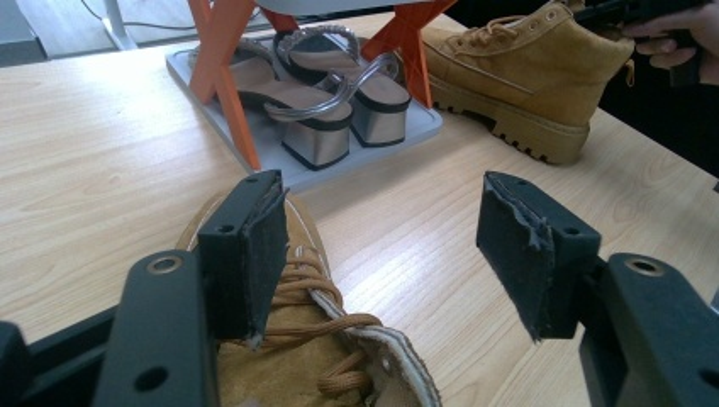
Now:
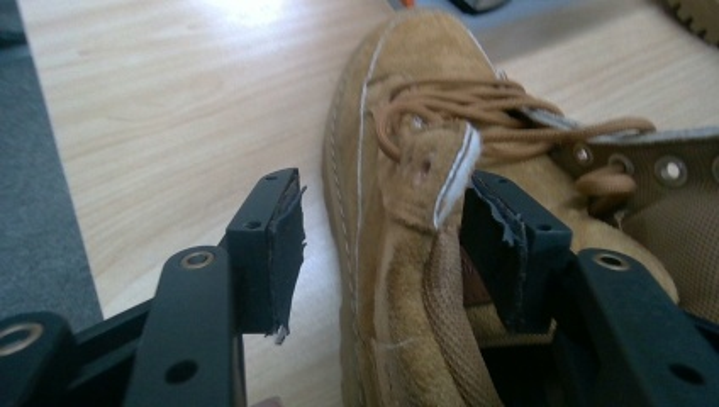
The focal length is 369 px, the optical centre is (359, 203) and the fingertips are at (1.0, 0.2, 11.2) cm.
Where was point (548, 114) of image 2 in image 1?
[322, 295]
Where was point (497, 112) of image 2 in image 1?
[292, 292]
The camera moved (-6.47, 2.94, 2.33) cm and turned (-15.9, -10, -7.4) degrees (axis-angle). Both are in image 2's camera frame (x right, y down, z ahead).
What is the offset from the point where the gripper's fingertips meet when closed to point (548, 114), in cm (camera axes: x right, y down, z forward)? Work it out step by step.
Match in image 1: (322, 295)
Lens distortion: small
With the camera's turn undone = (322, 295) rotated by (15.9, 10, 7.4) degrees = (382, 189)
Shift in x = 382 - 548 = -166 px
Pixels from centre = 382 - 359 = 23 px
Depth = (focal length * move right - pixels from centre * move ahead) / shift = (369 * (-6.47) - 23 * 2.33) / (-166) = (-2387.43 - 53.59) / (-166) = -2441.02 / (-166) = 14.7 cm
Right of the camera = (x - centre x) * depth / focal length = (548 - 359) * 14.7 / 369 = 7.5 cm
Down from the camera = (y - centre y) * depth / focal length = (114 - 203) * 14.7 / 369 = -3.5 cm
Offset = (right, down, depth) - fingertips = (7.5, -3.5, 14.7) - (1.0, 0.2, 11.2) = (6.5, -3.7, 3.5) cm
Between the fingers? no
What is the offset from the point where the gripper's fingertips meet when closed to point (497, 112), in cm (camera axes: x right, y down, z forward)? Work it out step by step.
Match in image 1: (292, 292)
Lens distortion: small
With the camera's turn undone = (292, 292) rotated by (15.9, 10, 7.4) degrees = (354, 182)
Shift in x = 354 - 497 = -143 px
Pixels from centre = 354 - 359 = -5 px
Depth = (focal length * move right - pixels from centre * move ahead) / shift = (369 * (-6.47) - (-5) * 2.33) / (-143) = (-2387.43 - (-11.65)) / (-143) = -2375.78 / (-143) = 16.6 cm
Right of the camera = (x - centre x) * depth / focal length = (497 - 359) * 16.6 / 369 = 6.2 cm
Down from the camera = (y - centre y) * depth / focal length = (112 - 203) * 16.6 / 369 = -4.1 cm
Offset = (right, down, depth) - fingertips = (6.2, -4.1, 16.6) - (1.0, 0.2, 11.2) = (5.2, -4.3, 5.4) cm
Between the fingers? no
